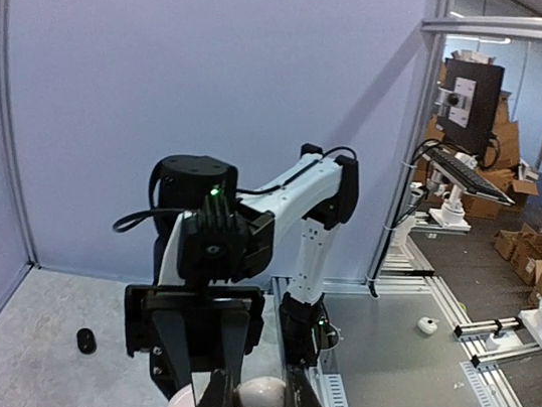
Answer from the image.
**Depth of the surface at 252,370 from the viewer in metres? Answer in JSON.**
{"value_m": 0.664}

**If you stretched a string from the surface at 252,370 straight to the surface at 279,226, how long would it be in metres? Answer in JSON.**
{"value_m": 0.423}

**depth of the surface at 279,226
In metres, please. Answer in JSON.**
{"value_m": 0.398}

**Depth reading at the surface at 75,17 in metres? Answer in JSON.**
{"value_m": 0.609}

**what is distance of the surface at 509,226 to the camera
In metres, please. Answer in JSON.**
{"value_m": 3.482}

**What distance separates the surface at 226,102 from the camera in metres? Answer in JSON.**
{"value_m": 0.727}

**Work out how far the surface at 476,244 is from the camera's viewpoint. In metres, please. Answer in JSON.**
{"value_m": 2.974}

